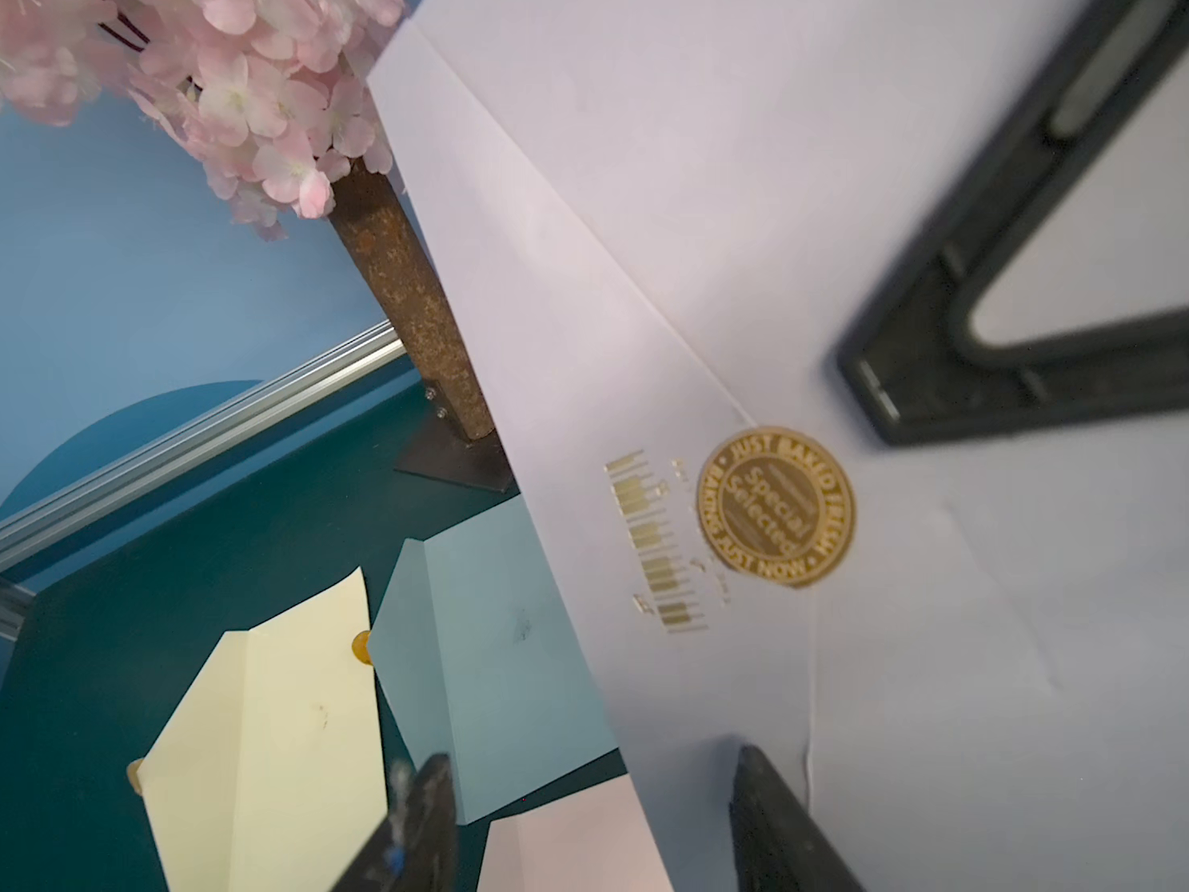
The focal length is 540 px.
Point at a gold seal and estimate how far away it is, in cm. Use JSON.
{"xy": [776, 497], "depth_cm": 8.2}
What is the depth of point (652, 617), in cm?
9.9
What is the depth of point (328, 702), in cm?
39.6
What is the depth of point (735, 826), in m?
0.084
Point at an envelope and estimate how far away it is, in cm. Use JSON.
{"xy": [259, 780], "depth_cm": 37.5}
